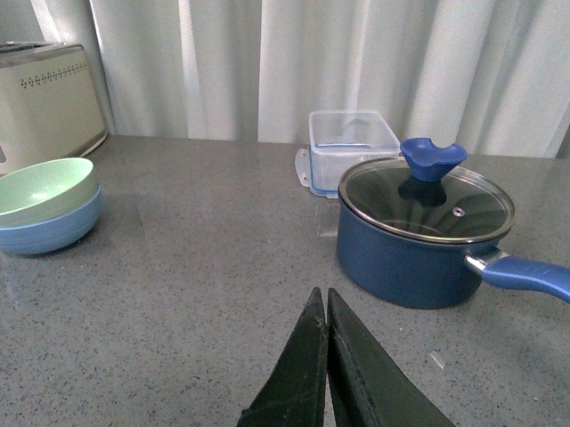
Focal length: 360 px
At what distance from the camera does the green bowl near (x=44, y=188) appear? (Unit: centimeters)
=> It's roughly 45.9 centimeters from the lens.
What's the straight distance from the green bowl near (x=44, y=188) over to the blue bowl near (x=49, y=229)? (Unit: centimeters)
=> Roughly 12.2 centimeters.
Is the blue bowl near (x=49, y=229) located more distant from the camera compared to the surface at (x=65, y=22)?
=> No
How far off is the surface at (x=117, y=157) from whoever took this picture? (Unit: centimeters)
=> Approximately 66.2 centimeters.
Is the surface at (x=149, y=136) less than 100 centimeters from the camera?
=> Yes
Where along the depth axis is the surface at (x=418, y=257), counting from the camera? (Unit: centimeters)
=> The surface at (x=418, y=257) sits about 30.7 centimeters away.
